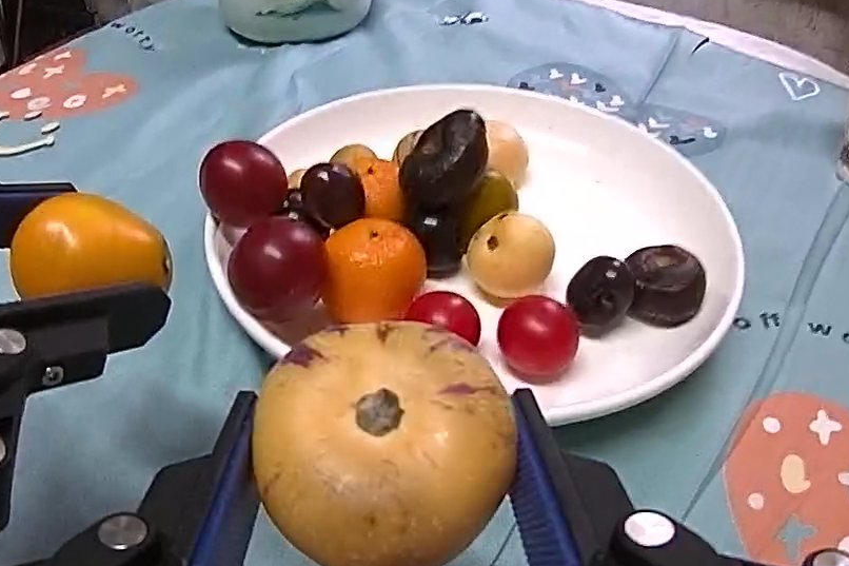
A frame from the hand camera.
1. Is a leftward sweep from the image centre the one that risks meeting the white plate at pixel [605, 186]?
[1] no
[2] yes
1
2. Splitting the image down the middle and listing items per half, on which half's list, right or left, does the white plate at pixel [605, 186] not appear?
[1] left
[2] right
1
